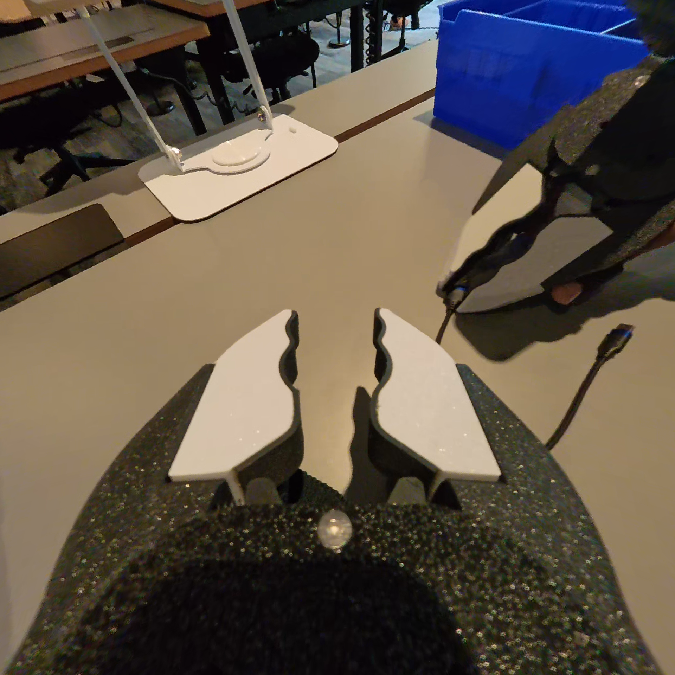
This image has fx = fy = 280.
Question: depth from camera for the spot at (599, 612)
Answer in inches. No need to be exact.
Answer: 2 in.

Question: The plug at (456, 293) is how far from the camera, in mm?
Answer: 225 mm.

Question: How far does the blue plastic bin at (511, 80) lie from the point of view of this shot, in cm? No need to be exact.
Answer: 29 cm.

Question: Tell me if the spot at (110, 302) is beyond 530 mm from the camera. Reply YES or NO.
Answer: NO.

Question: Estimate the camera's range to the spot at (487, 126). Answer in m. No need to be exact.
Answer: 0.34 m.

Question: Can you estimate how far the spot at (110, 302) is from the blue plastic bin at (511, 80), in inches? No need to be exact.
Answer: 18 in.

